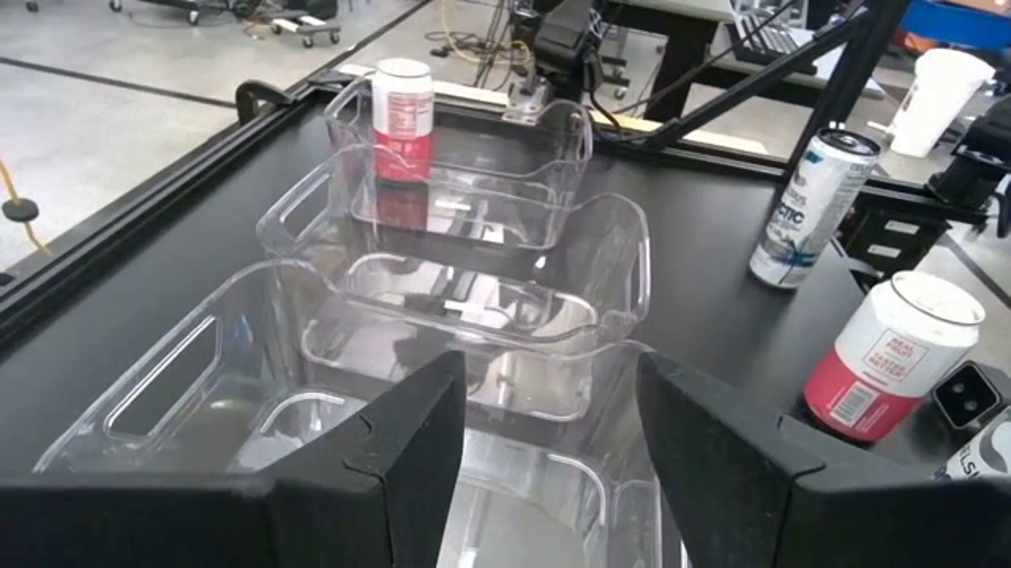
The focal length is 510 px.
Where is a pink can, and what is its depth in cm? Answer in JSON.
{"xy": [910, 333], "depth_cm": 32.4}
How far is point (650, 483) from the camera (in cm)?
32.5
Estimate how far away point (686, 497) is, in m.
0.085
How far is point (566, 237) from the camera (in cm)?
52.8
